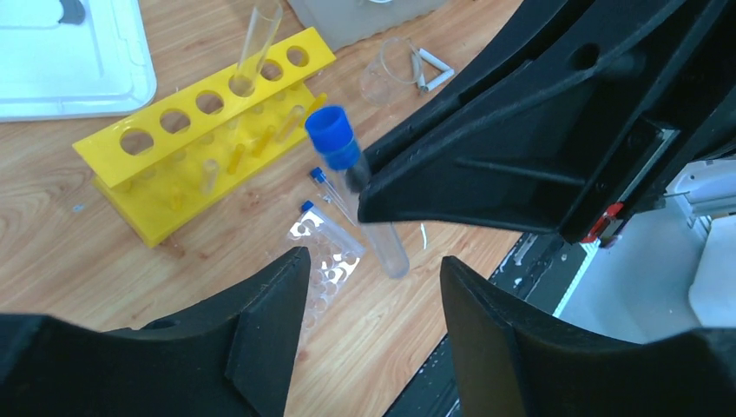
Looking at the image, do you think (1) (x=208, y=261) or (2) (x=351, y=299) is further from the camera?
(2) (x=351, y=299)

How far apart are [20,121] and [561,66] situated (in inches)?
16.33

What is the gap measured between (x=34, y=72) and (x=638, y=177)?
452mm

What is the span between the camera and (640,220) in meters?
0.718

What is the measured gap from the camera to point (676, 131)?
4.48 inches

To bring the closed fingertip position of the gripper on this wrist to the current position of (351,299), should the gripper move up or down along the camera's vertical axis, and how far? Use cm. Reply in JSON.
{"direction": "down", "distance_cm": 8.0}

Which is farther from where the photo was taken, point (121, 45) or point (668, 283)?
point (668, 283)

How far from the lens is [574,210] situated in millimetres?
137

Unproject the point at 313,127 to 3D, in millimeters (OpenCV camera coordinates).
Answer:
(-17, -24, 106)

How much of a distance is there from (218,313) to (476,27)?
65.5cm

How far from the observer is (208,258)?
36.5 centimetres

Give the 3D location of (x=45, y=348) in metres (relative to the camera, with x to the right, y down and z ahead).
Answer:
(-0.031, 0.013, 0.035)

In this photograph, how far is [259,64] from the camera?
0.292 meters

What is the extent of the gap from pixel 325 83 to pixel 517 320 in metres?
0.432

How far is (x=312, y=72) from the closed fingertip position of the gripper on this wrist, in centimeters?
26.0

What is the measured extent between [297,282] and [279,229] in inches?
11.27

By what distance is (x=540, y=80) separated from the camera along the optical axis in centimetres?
10.8

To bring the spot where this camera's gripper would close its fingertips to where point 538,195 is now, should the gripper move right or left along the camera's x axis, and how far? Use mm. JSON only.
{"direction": "right", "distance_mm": 64}

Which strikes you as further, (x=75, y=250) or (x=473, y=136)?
(x=75, y=250)

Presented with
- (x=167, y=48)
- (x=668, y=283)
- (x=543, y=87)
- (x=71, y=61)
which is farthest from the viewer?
(x=668, y=283)

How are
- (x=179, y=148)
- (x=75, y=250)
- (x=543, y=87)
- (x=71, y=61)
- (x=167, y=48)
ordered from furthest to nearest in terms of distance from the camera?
1. (x=167, y=48)
2. (x=71, y=61)
3. (x=75, y=250)
4. (x=179, y=148)
5. (x=543, y=87)

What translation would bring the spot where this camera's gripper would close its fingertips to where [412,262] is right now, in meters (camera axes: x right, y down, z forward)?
(0.048, 0.044, 0.320)

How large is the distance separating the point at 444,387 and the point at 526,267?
0.219 metres

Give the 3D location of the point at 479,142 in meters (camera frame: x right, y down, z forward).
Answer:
(0.033, -0.022, 0.118)

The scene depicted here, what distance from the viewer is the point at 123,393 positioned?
0.152ft

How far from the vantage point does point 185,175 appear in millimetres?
358

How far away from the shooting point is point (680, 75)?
4.28 inches
